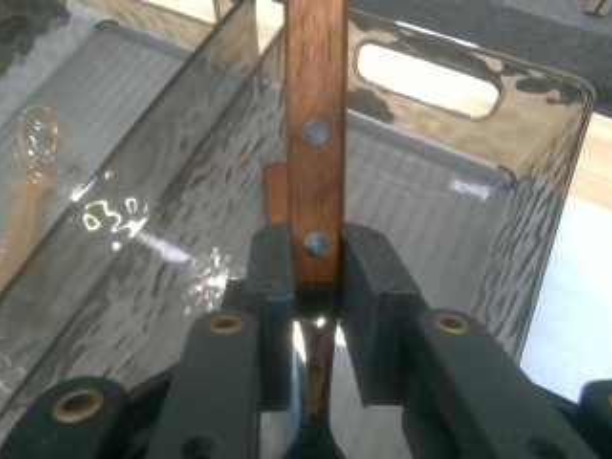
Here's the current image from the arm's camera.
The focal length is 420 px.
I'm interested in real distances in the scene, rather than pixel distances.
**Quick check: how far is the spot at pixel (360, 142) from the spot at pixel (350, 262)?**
8 in

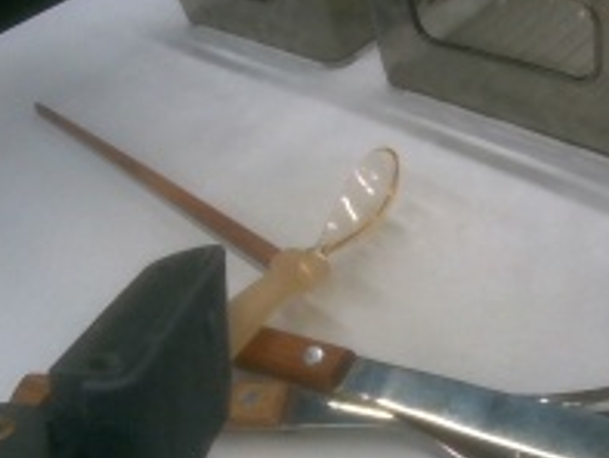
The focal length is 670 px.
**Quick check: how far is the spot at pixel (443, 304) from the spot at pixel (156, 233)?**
5 in

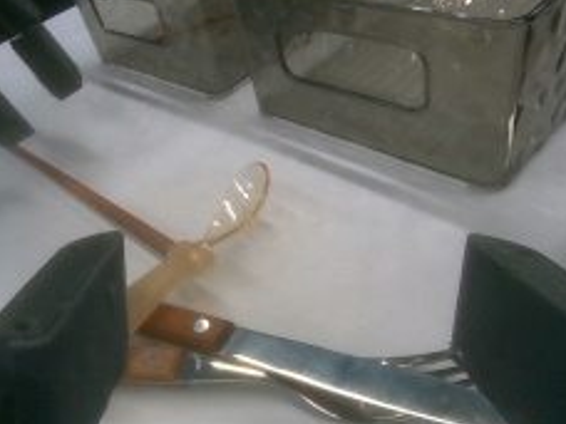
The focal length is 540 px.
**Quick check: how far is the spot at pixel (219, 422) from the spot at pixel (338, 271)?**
3 in

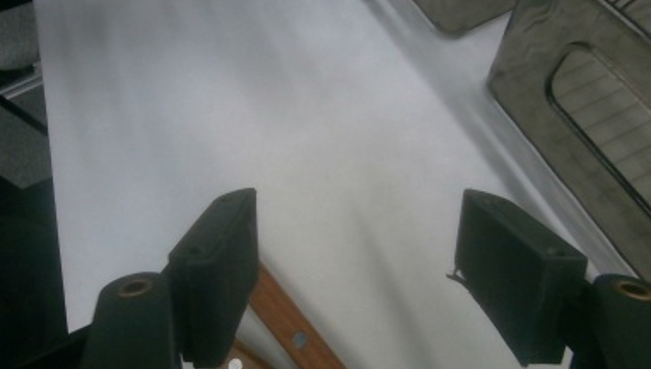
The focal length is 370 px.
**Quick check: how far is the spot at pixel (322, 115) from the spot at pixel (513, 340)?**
6 in

